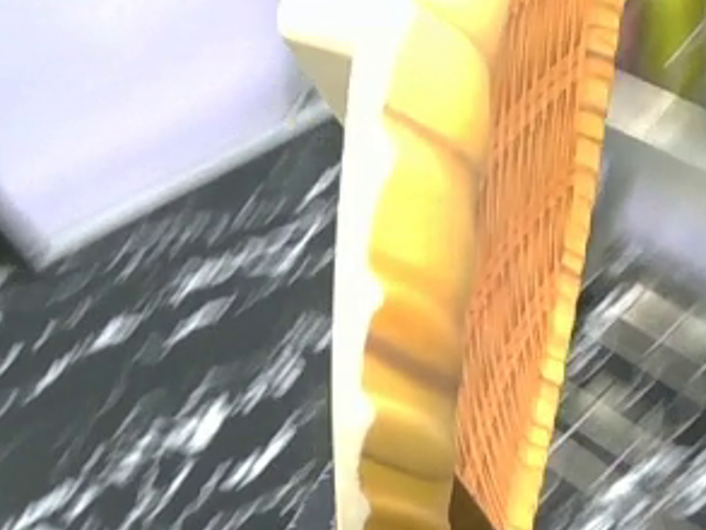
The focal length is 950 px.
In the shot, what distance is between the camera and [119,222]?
868 millimetres

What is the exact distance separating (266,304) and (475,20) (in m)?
0.726

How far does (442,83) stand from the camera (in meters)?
0.072

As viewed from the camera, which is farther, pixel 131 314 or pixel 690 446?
pixel 131 314

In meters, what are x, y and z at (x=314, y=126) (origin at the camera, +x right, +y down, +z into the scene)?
(-0.038, -0.140, 0.987)

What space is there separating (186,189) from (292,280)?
0.164m

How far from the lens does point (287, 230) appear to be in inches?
33.95

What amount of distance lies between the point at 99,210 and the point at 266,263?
0.184 metres

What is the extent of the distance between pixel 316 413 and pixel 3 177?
1.220 ft

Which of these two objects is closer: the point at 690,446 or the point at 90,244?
the point at 690,446

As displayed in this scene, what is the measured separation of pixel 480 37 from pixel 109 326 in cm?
73.1

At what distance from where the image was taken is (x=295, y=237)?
0.857m

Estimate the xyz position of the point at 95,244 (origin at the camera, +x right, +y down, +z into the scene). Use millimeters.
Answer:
(-225, -16, 845)

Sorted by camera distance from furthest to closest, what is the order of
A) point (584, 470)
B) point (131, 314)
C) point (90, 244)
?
point (90, 244) → point (131, 314) → point (584, 470)

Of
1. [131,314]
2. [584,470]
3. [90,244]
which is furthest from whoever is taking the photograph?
[90,244]

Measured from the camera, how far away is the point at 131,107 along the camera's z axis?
36.38 inches

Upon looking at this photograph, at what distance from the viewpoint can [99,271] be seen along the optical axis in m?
0.820

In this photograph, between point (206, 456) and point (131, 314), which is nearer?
point (206, 456)

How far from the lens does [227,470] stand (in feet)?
2.177

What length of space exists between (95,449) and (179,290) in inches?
6.74

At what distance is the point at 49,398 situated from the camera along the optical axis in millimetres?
713

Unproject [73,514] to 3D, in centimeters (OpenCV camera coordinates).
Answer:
(-18.9, 16.9, 63.5)

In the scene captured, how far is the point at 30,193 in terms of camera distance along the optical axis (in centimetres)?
89.1
